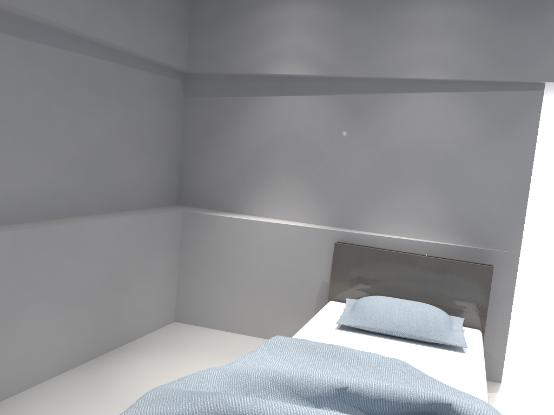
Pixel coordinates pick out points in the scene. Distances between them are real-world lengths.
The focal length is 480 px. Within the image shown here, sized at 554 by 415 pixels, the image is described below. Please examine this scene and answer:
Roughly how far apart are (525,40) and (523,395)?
2.27 metres

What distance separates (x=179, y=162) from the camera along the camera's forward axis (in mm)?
4037

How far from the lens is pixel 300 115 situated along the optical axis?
11.9 ft

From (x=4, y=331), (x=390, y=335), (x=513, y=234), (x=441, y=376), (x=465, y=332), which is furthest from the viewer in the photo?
(x=513, y=234)

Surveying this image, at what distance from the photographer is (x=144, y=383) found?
9.26ft

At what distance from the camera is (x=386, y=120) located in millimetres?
3403

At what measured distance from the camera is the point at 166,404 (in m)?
1.60

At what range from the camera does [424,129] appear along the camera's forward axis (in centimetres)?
331

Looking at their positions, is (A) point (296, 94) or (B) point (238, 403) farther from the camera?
(A) point (296, 94)

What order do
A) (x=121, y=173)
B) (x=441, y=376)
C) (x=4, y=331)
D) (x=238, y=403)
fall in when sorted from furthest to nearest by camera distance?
(x=121, y=173) > (x=4, y=331) > (x=441, y=376) > (x=238, y=403)

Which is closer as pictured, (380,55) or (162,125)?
(380,55)

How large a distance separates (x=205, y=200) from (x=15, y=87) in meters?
1.76

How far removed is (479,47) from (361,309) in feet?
6.09

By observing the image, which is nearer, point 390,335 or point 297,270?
point 390,335

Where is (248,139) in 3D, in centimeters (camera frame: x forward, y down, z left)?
(380, -54, 23)

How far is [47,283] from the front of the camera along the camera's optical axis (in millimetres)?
2675

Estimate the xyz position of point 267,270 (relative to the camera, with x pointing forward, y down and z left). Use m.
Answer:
(3.61, 0.47, 0.07)

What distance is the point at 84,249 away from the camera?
9.46ft

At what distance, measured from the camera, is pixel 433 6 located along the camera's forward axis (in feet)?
10.4

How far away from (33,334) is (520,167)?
10.2 feet

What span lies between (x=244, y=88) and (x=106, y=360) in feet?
7.25

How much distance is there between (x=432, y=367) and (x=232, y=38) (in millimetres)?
2707

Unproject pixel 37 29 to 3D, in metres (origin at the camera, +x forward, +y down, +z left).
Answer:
(2.60, -0.97, 1.30)
